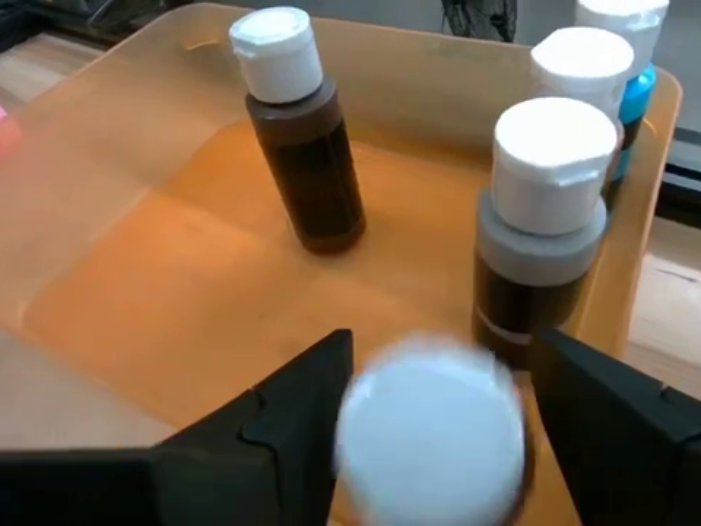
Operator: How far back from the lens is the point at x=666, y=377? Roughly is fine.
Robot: 16 centimeters.
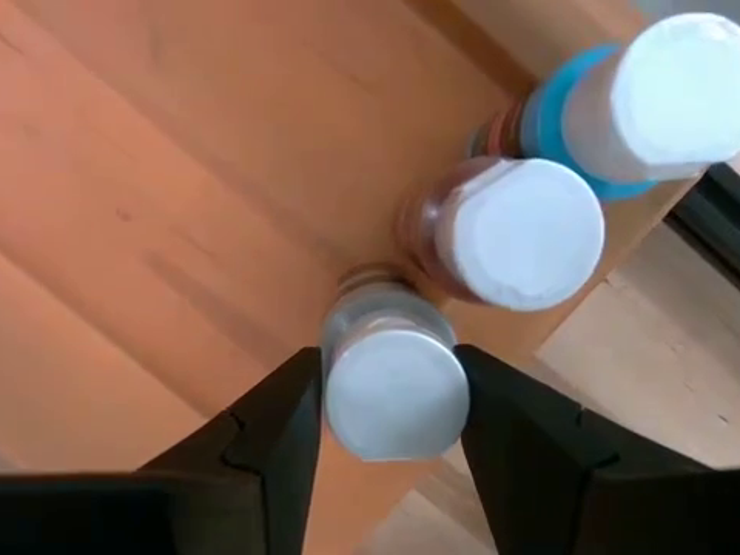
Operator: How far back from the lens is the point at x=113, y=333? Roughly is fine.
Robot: 19 centimeters.
